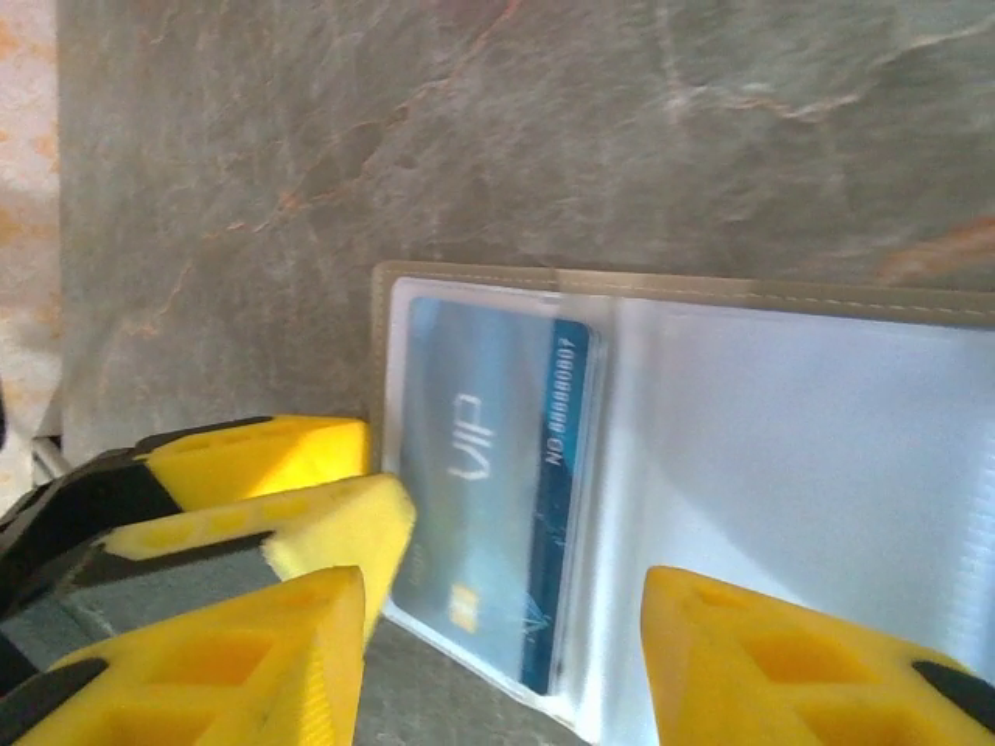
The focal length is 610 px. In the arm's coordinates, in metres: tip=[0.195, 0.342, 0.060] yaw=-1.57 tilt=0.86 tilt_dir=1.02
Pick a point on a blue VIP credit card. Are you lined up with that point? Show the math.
Blue VIP credit card: pixel (490, 467)
Spot straight below the gripper: (630, 543)
Gap right in the picture ~ -0.036 m
Gap up in the picture ~ 0.010 m
Picture right, in the arm's axes = (cos(yaw), sin(yaw)) = (cos(-1.57), sin(-1.57)) = (0.001, -1.000)
Picture up, in the arm's axes = (-sin(yaw), cos(yaw)) = (1.000, 0.001)
Move = gap right * picture right + gap up * picture up = -0.036 * (0.001, -1.000) + 0.010 * (1.000, 0.001) = (0.010, 0.036) m
Target = tip + move = (0.195, 0.342) + (0.010, 0.036) = (0.205, 0.378) m
Length of the move = sqrt(0.010**2 + 0.036**2) = 0.037 m
Lined up (within 0.02 m)? 0.037 >= 0.02, so no
